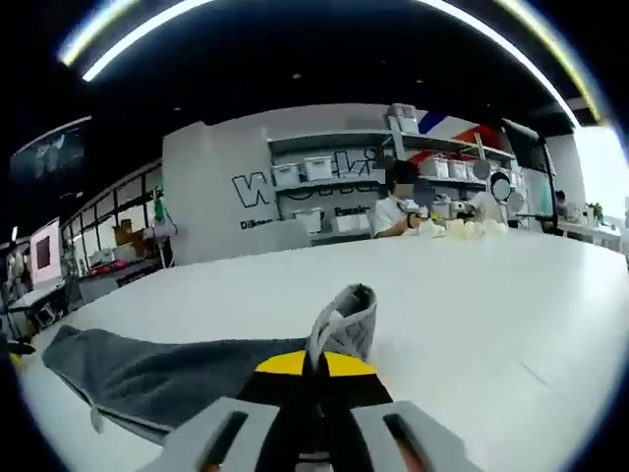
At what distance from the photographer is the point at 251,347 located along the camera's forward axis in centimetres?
23.2

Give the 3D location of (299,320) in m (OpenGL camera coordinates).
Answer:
(-0.029, -0.116, -0.345)

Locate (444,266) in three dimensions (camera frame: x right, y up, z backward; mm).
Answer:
(351, -39, -487)

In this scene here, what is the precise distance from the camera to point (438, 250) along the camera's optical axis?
671 mm

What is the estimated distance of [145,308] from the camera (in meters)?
0.43

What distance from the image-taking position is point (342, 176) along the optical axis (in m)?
2.67

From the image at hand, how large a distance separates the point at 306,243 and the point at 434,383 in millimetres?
1556

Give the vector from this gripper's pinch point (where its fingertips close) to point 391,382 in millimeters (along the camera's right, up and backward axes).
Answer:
(68, -80, -48)

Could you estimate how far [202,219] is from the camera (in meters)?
2.58

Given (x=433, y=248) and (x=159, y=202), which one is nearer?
(x=433, y=248)

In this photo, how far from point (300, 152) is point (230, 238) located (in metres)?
1.50

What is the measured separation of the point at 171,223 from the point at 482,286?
2878mm

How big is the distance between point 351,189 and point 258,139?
147.5 centimetres

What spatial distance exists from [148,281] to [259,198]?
206.7 centimetres

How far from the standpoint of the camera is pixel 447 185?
2746 mm

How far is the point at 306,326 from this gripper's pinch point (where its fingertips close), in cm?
20.3

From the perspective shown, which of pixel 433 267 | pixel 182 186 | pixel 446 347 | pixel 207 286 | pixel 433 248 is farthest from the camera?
pixel 182 186

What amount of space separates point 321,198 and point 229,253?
1485 millimetres

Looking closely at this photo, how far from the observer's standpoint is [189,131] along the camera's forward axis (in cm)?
226.1

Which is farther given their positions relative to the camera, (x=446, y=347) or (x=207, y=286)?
(x=207, y=286)

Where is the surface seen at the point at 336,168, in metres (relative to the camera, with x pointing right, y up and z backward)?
(0.279, 1.144, -2.642)

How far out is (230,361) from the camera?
8.21 inches

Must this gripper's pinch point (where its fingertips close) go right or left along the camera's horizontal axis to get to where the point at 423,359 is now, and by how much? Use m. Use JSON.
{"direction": "right", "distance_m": 0.114}

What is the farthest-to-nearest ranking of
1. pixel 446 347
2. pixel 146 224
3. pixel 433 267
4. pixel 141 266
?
1. pixel 146 224
2. pixel 141 266
3. pixel 433 267
4. pixel 446 347

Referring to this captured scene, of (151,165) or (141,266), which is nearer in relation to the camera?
(141,266)

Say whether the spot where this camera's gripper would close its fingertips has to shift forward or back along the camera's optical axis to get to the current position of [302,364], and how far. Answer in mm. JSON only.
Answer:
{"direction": "back", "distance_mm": 34}

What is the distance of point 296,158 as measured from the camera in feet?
8.37
